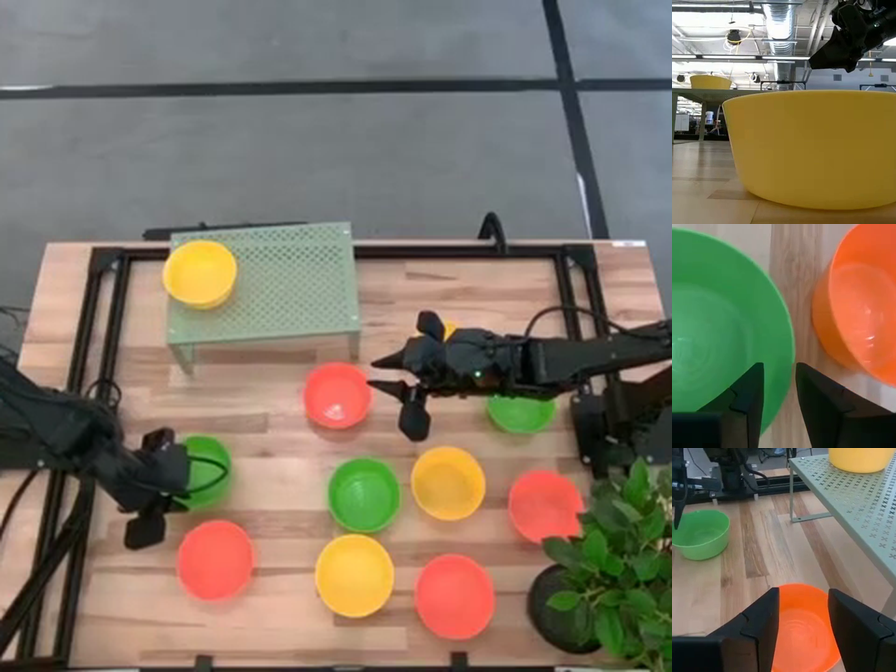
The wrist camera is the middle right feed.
[request] which way to nudge the arm for the red bowl at (880, 305), left or right
Answer in a sentence.
[reply] To center on the red bowl at (880, 305), the arm must translate right.
[request] wrist camera: gripper needs up or down to point at the red bowl at (880, 305)? Answer in a sentence.
[reply] To be aimed dead at the red bowl at (880, 305), I should move in my camera view up.
[request] how much further does the gripper need to advance to be level with the red bowl at (880, 305)
Give it in mm. Answer in a sentence.
[reply] The red bowl at (880, 305) lies ahead of the gripper tips, along the gripper axis, by 83mm.
